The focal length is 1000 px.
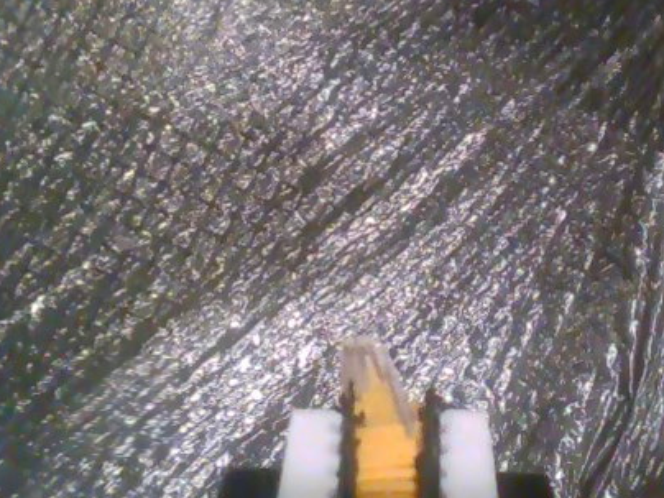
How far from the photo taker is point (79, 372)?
348 millimetres

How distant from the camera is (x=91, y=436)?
1.152 ft

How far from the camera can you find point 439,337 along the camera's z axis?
36.1 cm

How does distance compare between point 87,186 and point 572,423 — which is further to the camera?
point 572,423

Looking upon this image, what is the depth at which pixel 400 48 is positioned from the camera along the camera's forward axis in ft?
1.136

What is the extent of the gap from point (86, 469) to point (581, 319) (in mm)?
182

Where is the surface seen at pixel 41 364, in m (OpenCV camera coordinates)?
(-0.097, 0.038, 0.346)

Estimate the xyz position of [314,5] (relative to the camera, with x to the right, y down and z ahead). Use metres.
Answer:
(-0.006, -0.083, 0.340)

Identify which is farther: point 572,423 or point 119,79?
point 572,423

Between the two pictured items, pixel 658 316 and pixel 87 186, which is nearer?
pixel 87 186

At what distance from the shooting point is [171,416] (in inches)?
13.92

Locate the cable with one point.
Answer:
(382, 461)

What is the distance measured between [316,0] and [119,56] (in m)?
0.068

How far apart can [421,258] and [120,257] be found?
4.09 inches

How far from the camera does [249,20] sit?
338 millimetres

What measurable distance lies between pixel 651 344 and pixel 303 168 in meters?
0.146

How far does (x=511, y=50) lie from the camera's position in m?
0.352

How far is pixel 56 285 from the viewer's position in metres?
0.343
